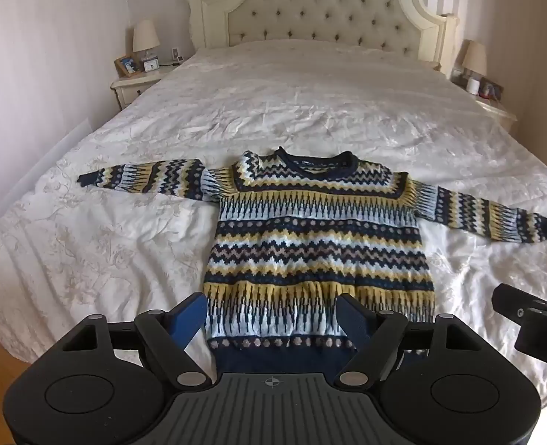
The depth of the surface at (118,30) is 4.5 ft.
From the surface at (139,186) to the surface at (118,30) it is 5.7 ft.
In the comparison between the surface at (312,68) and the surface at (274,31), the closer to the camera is the surface at (312,68).
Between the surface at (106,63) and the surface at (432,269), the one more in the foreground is the surface at (432,269).
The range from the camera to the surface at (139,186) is 1.9 ft.
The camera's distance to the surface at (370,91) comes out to 3.4 ft.
